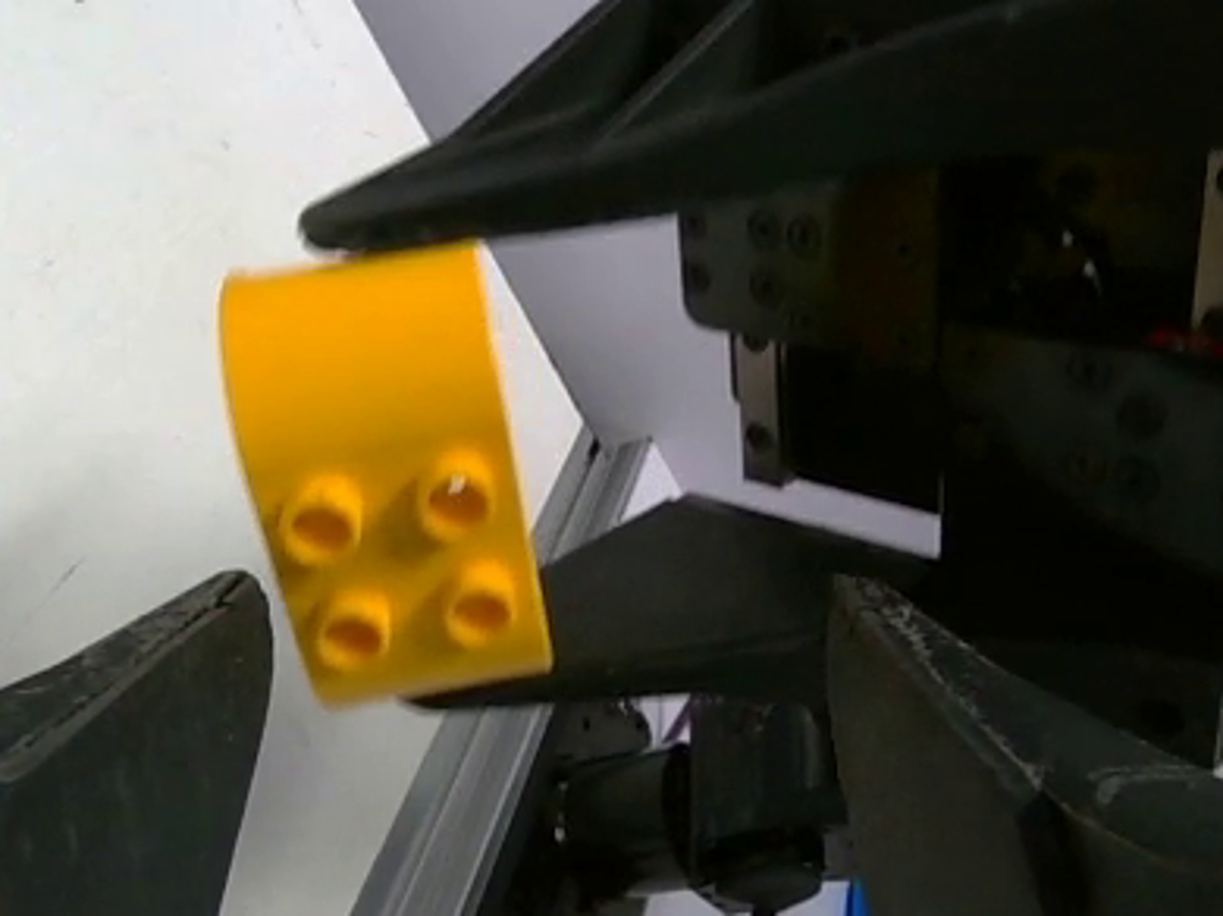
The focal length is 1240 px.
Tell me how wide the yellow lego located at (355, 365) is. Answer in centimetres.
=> It measures about 3.0 centimetres.
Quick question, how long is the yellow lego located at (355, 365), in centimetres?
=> around 5.5 centimetres
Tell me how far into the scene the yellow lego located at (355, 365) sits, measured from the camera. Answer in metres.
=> It's 0.144 metres away.
